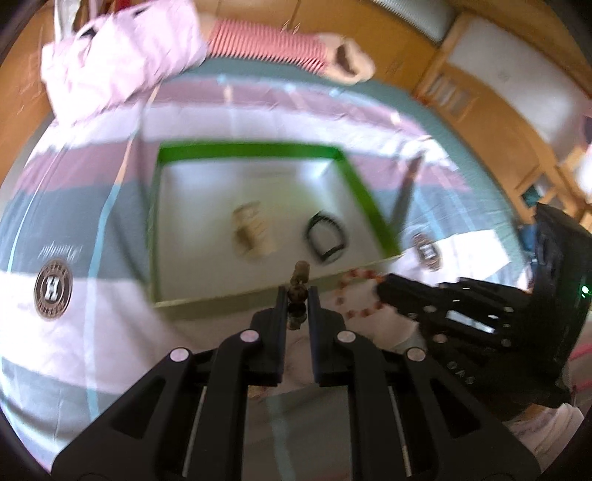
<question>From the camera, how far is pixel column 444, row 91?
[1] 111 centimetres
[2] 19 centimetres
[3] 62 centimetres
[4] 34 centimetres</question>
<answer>1</answer>
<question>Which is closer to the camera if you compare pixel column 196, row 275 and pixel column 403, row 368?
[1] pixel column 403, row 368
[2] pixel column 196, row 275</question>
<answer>1</answer>
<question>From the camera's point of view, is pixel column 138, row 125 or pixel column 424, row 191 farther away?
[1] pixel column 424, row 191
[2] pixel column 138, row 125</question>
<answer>1</answer>
